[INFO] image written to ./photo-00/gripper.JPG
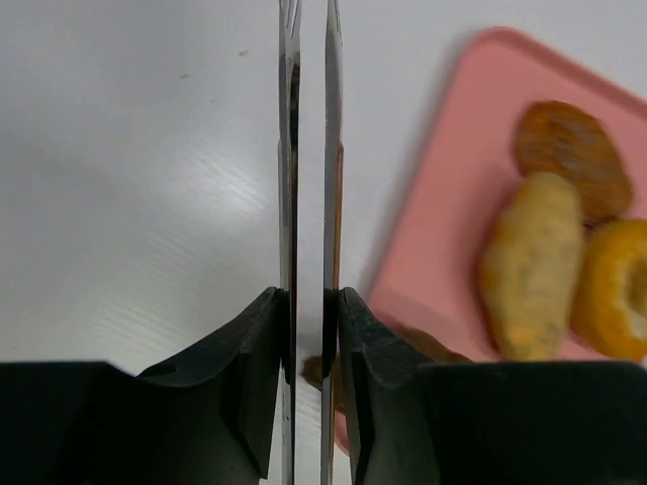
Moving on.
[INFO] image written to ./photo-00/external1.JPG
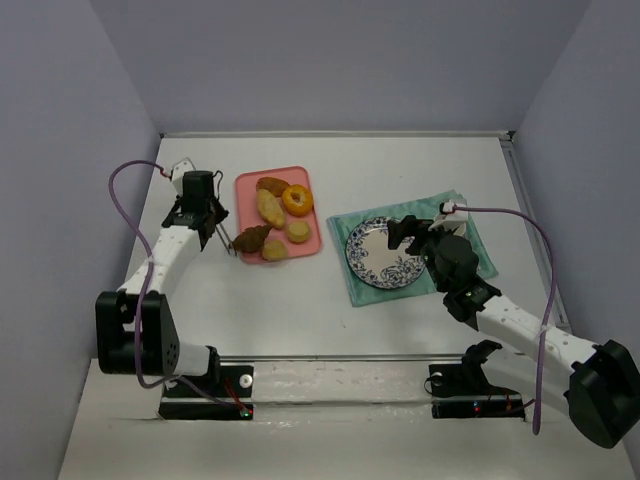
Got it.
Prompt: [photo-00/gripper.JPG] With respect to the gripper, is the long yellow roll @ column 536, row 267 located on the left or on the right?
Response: right

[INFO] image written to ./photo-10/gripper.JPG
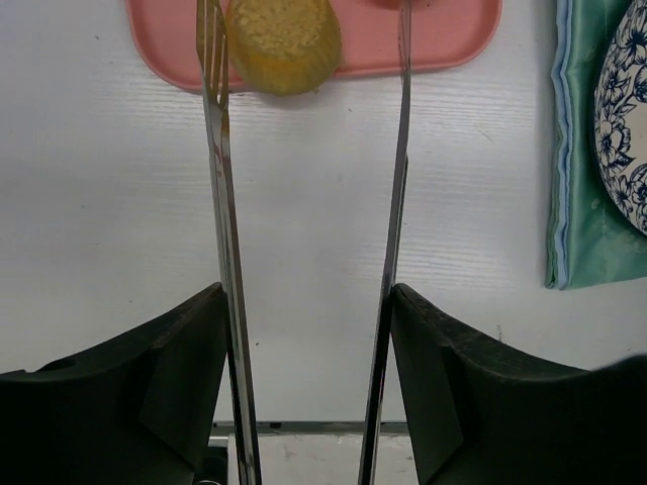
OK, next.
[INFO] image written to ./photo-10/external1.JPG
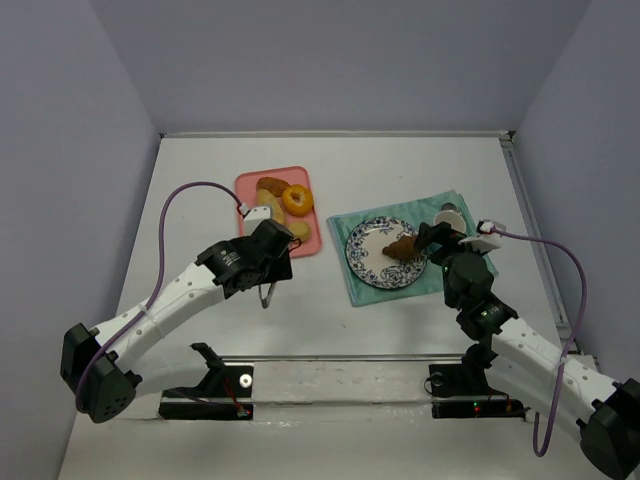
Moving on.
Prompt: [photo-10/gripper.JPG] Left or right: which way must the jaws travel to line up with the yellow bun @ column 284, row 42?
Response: left

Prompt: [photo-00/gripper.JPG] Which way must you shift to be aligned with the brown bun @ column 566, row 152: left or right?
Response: right

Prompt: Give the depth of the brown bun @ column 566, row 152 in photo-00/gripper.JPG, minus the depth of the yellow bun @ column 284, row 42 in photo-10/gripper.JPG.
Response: 58 mm

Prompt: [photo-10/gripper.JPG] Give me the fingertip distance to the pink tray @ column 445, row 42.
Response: around 195 mm

